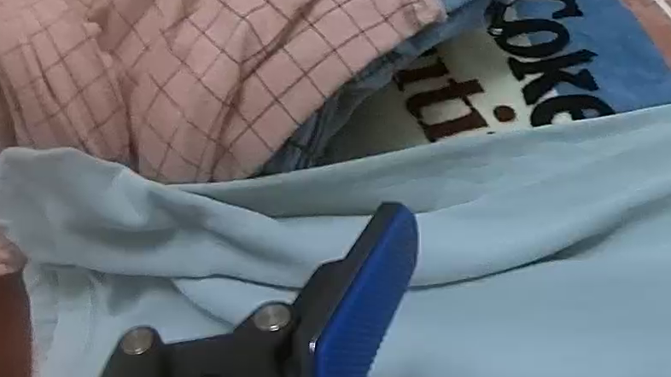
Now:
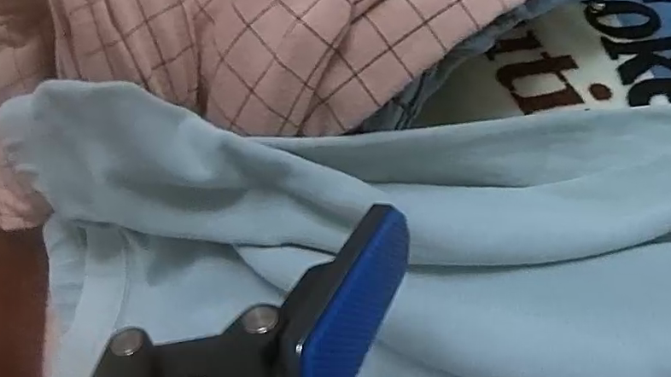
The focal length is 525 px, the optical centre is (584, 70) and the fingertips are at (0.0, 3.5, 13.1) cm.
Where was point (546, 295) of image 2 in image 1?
[442, 313]
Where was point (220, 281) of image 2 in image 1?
[165, 309]
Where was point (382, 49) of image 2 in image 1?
[270, 101]
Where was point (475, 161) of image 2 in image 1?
[372, 192]
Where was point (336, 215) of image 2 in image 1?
[250, 248]
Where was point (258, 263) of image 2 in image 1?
[193, 293]
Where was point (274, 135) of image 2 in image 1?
[191, 182]
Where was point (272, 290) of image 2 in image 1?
[209, 315]
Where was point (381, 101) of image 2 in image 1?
[274, 146]
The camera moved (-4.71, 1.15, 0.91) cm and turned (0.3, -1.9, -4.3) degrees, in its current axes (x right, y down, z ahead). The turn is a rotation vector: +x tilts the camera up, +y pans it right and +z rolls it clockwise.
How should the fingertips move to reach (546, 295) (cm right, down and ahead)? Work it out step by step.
Match in image 1: (442, 313)
Lens distortion: too large to triangulate
Depth: about 18.9 cm
Right of the camera: about -1.4 cm
Down from the camera: about 8.7 cm
Offset = (right, down, depth) - fingertips = (-1.4, 8.7, 18.9) - (0.0, 3.5, 13.1) = (-1.4, 5.2, 5.8) cm
If I closed now, would that point be between the fingertips? no
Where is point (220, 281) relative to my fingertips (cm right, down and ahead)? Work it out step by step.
Match in image 1: (165, 309)
Lens distortion: too large to triangulate
Depth: about 15.0 cm
Right of the camera: about -13.6 cm
Down from the camera: about 7.9 cm
Offset = (right, down, depth) - fingertips = (-13.6, 7.9, 15.0) - (0.0, 3.5, 13.1) = (-13.6, 4.4, 1.9) cm
If I closed now, would that point be between the fingertips? no
